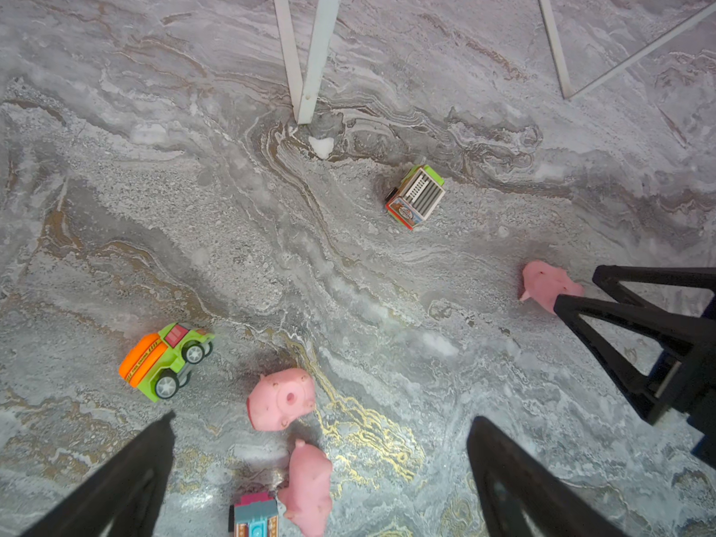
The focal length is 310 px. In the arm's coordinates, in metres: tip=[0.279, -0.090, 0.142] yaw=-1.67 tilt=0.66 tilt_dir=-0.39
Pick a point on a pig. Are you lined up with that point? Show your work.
Pig: pixel (546, 280)
Spot straight below the gripper: (284, 369)
Error right in the image: about 0.214 m
Error up in the image: about 0.059 m
Image right, in the arm's axes = (cos(yaw), sin(yaw)) = (cos(-1.67), sin(-1.67)) = (-0.099, -0.995)
Image up, in the arm's axes = (-sin(yaw), cos(yaw)) = (0.995, -0.099)
Move = error right * image right + error up * image up = 0.214 * (-0.099, -0.995) + 0.059 * (0.995, -0.099) = (0.038, -0.219) m
Goal = tip + move = (0.279, -0.090) + (0.038, -0.219) = (0.317, -0.309) m
Distance to move = sqrt(0.038^2 + (-0.219)^2) = 0.222 m
Lined up (within 0.02 m)? 0.222 >= 0.02, so no
